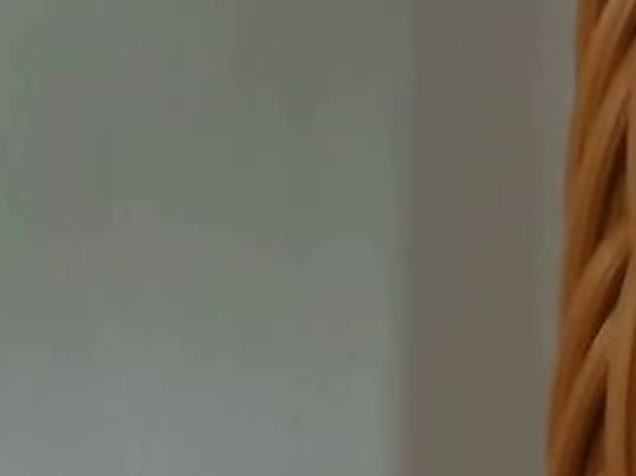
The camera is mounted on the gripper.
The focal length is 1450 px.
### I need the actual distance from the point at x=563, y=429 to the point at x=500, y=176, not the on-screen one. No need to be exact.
3 in.

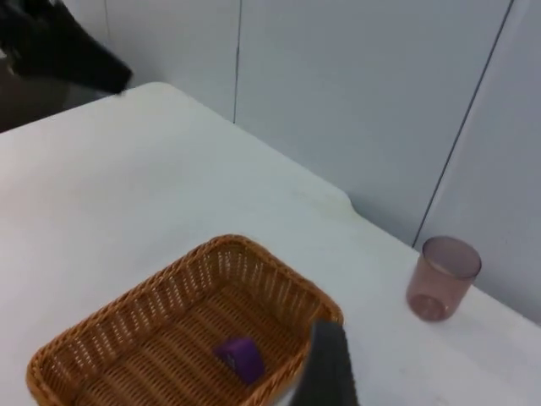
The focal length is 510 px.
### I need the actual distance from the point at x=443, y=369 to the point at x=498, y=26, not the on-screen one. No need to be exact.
16 in.

